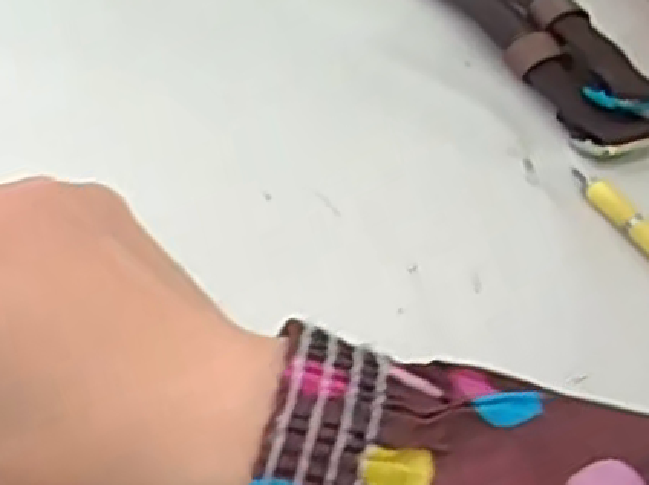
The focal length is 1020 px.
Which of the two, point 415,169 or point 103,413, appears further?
point 415,169

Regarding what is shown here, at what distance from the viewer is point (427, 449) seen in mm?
226

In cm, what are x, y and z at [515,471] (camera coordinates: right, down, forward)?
(4.0, 4.8, 21.9)

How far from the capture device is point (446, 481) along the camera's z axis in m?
0.22

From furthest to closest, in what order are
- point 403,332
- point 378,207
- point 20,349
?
1. point 378,207
2. point 403,332
3. point 20,349

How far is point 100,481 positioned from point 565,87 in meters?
0.39

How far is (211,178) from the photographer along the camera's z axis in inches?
19.03

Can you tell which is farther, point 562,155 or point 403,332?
point 562,155

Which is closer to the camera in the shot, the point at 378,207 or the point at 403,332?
the point at 403,332

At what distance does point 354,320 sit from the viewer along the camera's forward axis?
0.43 meters

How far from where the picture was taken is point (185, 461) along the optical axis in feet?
0.72

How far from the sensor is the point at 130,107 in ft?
1.67

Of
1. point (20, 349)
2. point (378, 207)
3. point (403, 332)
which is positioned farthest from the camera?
point (378, 207)

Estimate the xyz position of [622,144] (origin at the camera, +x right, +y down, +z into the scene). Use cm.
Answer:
(15.0, -5.0, 52.2)

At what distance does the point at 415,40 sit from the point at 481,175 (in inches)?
4.33

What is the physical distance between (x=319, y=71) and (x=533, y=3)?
5.38 inches

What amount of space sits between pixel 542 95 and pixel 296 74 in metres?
0.13

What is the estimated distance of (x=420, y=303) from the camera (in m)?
0.44

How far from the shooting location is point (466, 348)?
42.8cm

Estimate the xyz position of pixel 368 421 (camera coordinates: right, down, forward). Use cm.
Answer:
(0.9, 3.9, 22.7)

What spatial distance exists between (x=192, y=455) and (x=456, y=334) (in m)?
0.23

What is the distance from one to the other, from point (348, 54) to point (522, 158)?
11.3 centimetres

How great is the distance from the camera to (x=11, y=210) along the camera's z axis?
0.759 ft
